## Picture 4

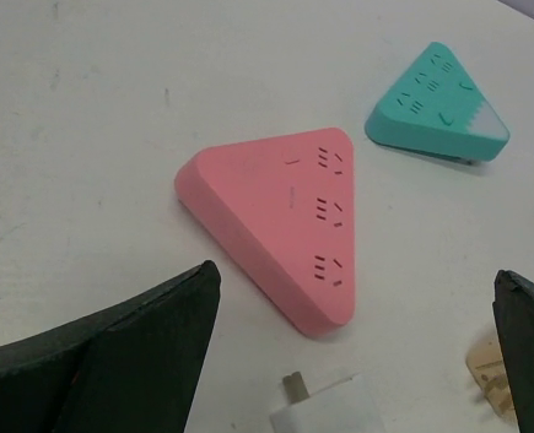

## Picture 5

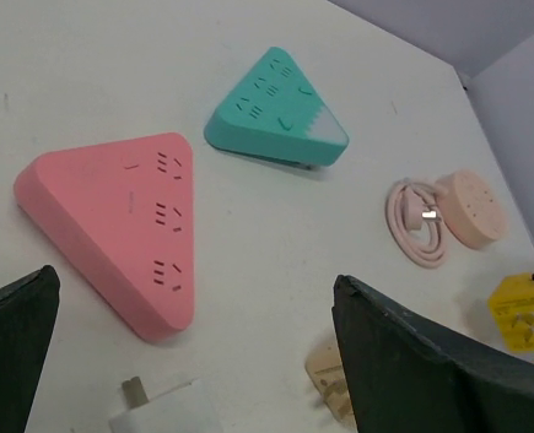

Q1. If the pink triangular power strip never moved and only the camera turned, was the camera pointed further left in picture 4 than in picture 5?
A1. yes

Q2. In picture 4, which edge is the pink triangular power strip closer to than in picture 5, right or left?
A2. right

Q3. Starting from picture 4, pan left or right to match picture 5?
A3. right

